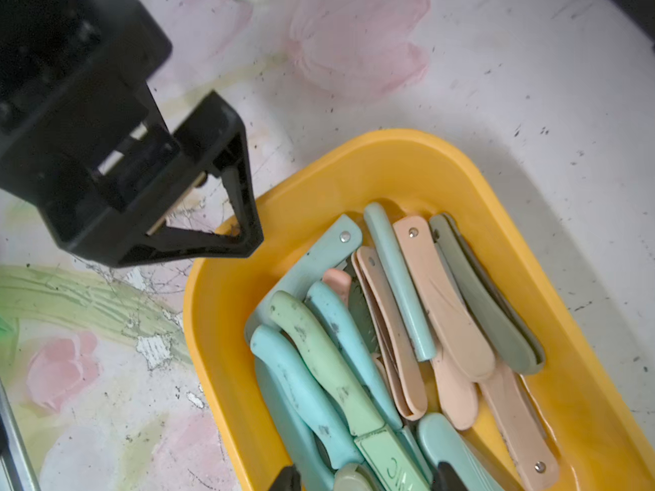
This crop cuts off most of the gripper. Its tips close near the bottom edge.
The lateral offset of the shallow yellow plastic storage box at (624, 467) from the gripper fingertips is 4.6 in to the right.
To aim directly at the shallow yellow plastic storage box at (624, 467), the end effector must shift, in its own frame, down.
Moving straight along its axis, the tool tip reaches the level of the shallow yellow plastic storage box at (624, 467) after 1.6 in.
